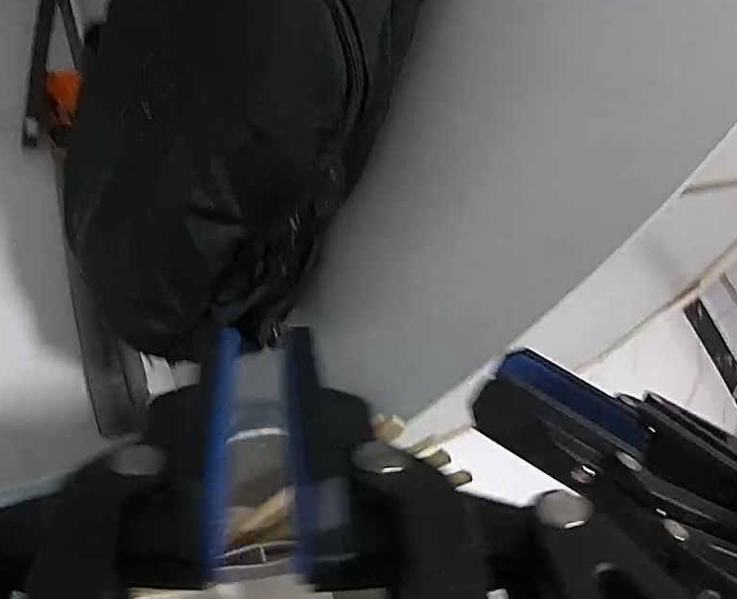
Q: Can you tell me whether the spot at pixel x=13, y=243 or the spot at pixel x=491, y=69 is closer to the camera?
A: The spot at pixel x=491, y=69, by the look of it.
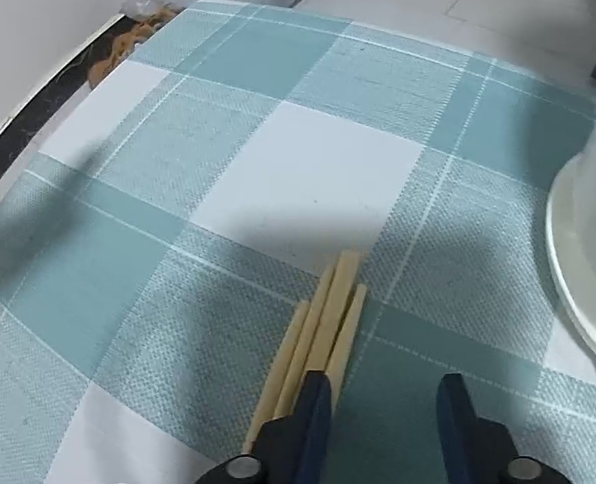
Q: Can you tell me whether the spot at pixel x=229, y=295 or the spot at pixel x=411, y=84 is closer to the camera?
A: The spot at pixel x=229, y=295, by the look of it.
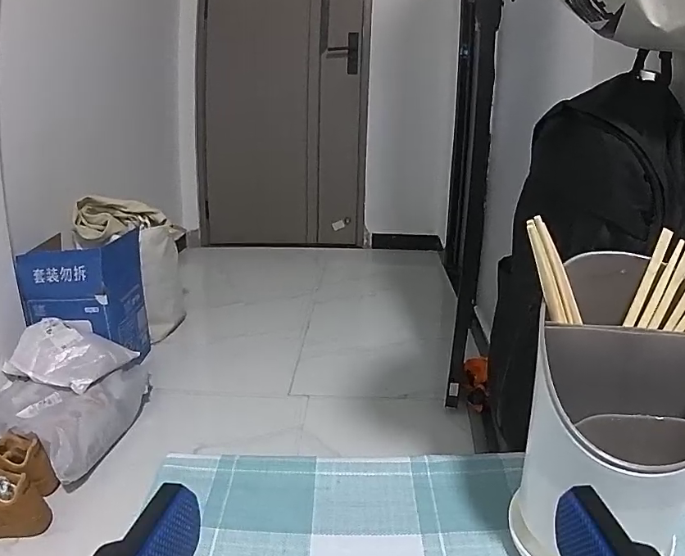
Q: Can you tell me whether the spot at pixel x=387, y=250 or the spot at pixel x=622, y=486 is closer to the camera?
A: The spot at pixel x=622, y=486, by the look of it.
